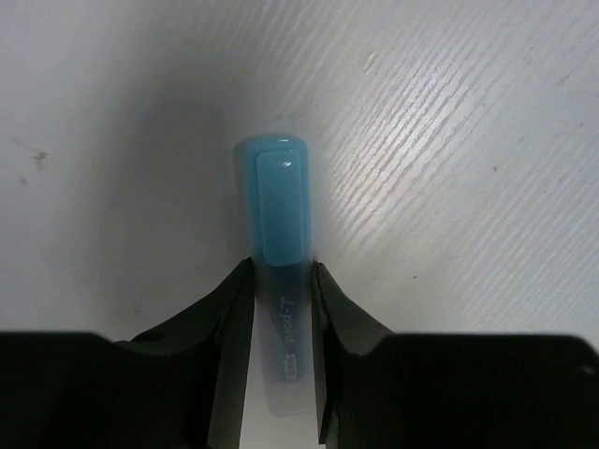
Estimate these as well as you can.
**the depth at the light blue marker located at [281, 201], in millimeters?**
137

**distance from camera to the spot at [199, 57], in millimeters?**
131

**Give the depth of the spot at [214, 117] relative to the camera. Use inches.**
5.4

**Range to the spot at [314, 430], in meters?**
0.180

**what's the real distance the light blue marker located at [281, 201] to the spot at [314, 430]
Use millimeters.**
119

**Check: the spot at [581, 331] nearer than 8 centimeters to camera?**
No

